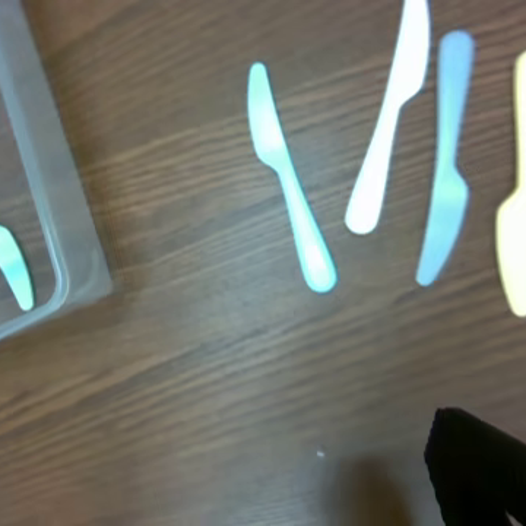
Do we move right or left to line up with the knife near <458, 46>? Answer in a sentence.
The side of the gripper that the knife near <458, 46> is on is the right.
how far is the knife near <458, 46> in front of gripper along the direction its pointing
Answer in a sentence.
The knife near <458, 46> lies ahead of the gripper tips, along the gripper axis, by 28.5 centimetres.
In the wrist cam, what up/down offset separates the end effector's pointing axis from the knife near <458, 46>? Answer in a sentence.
For the arm to point straight at the knife near <458, 46>, its up/down shift in the gripper's own frame is 7.2 centimetres up.
